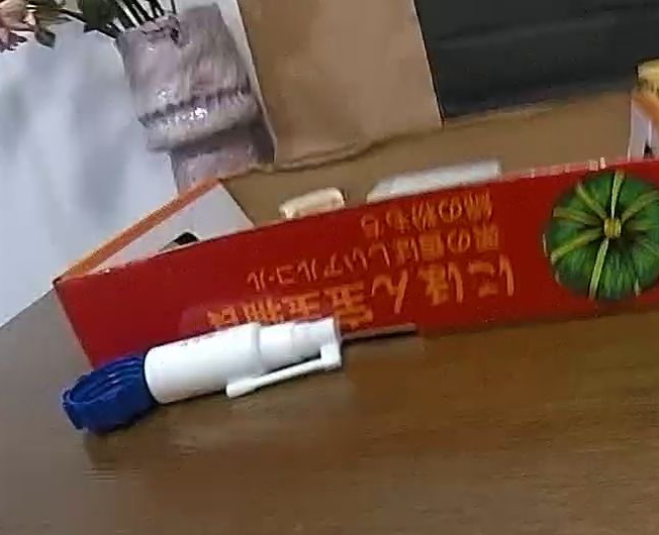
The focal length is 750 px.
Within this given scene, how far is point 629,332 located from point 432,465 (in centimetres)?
11.4

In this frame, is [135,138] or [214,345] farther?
[135,138]

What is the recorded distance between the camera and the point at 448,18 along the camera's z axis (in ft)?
2.31

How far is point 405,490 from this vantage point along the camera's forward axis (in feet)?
0.80

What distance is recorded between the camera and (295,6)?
0.81 m

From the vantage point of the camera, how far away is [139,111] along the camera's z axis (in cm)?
83.6

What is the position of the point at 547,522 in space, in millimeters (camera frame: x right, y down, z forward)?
(64, 73, 205)

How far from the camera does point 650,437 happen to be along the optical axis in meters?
0.23

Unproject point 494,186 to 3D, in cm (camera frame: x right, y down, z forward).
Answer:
(7.0, -3.6, 31.8)

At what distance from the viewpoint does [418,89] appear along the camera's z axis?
0.76 metres

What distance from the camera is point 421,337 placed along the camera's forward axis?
1.173ft

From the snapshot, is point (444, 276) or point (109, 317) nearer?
point (444, 276)

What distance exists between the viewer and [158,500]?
0.941ft

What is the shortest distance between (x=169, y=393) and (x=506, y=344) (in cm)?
16.4

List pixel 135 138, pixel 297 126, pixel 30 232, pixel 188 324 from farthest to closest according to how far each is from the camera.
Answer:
pixel 30 232, pixel 135 138, pixel 297 126, pixel 188 324

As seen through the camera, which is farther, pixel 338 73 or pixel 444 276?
pixel 338 73

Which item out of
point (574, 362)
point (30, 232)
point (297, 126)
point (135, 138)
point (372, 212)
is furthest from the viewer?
point (30, 232)

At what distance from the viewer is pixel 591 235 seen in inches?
12.37

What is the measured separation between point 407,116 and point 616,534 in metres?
0.63

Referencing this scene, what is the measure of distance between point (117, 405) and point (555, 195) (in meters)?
0.23

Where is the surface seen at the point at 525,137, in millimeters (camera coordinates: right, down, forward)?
(136, -97, 524)

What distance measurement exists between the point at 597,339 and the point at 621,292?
2.8 cm

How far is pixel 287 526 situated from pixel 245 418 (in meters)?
0.09
